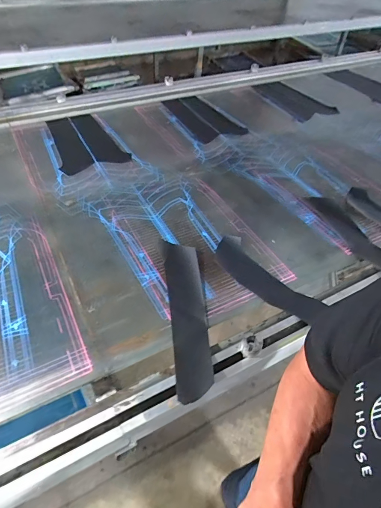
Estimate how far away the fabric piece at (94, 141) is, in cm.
119.2
